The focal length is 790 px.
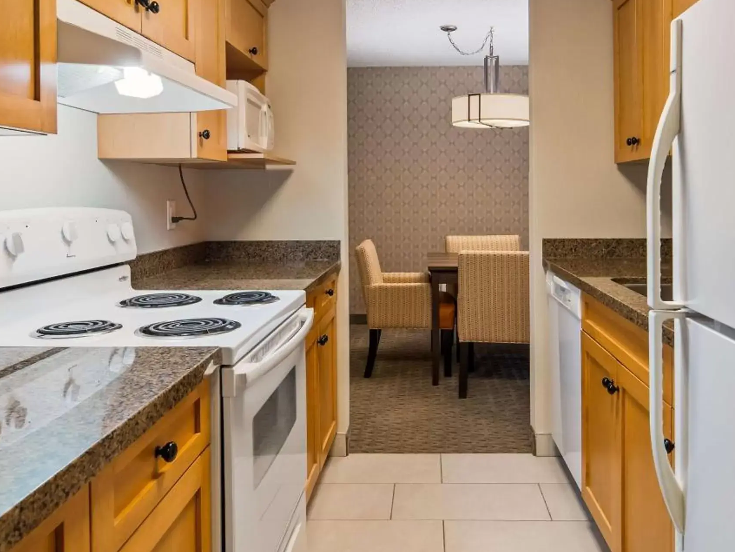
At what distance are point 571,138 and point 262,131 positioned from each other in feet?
4.27

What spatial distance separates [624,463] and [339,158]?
196 cm

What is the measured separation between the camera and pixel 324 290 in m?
3.02

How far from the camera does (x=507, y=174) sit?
713 cm

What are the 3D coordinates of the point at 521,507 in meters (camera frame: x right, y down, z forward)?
(0.56, 0.84, 2.81)

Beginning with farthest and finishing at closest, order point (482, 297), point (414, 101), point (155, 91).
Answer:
point (414, 101)
point (482, 297)
point (155, 91)

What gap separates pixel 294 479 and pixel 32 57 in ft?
4.04

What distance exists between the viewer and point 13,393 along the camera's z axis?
112 centimetres

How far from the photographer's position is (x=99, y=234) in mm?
2189

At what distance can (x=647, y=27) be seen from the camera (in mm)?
2794

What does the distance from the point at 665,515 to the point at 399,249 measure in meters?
5.75

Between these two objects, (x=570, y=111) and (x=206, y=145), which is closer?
(x=206, y=145)

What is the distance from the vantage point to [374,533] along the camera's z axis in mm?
2603

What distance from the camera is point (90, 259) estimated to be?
2.13 meters

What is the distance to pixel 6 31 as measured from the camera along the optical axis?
4.22ft

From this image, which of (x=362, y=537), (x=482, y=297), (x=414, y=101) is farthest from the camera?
(x=414, y=101)

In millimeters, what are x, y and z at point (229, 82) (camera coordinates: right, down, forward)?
(-480, -675, 2823)

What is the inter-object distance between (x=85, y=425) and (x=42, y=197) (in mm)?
1327

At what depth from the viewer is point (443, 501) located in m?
2.88

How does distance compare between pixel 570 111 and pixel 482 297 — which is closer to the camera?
pixel 570 111

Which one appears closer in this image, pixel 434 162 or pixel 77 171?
pixel 77 171

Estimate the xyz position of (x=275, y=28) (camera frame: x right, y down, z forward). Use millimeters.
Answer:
(-397, -1071, 3494)

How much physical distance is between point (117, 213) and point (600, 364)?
4.89ft
